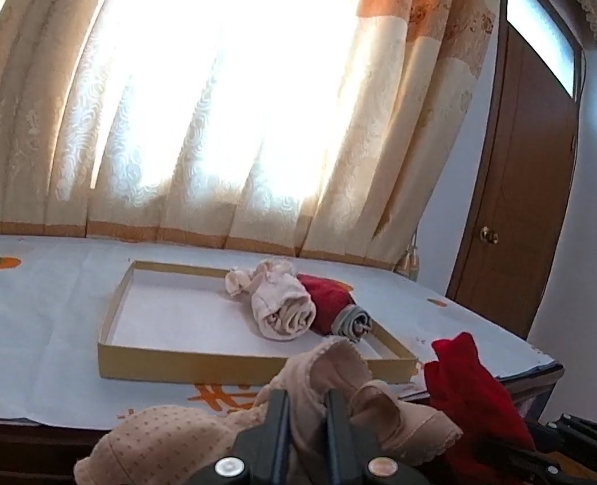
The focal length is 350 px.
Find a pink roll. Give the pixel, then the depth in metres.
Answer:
(280,310), 0.378 metres

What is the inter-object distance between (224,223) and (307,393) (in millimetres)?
673

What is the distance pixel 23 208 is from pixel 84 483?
0.688 meters

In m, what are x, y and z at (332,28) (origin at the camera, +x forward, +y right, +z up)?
(0.727, 0.076, 0.526)

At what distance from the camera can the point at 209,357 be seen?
251 millimetres

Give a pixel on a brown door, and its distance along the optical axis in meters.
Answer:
(517,178), 1.182 meters

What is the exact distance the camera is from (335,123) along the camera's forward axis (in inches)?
31.95

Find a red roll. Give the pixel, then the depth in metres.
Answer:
[331, 300], 0.401 metres

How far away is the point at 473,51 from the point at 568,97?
95.2 cm

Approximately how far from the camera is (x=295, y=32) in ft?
2.245

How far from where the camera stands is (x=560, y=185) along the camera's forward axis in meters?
1.351

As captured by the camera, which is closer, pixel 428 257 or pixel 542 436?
pixel 542 436

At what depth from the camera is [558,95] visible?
1209mm

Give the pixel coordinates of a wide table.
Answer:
(3, 344)

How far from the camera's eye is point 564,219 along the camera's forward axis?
1.443 meters

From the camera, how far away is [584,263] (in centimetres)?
131.8

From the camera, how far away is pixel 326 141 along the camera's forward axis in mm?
815

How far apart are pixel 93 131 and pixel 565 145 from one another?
1869 mm

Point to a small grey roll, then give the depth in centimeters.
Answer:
[356, 321], 39.8 centimeters

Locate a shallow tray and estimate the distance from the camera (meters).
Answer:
[255, 364], 0.265 meters

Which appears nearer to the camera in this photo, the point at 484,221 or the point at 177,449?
the point at 177,449

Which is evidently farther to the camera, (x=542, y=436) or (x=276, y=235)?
(x=276, y=235)

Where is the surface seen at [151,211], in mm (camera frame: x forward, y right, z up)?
(678, -303, 73)
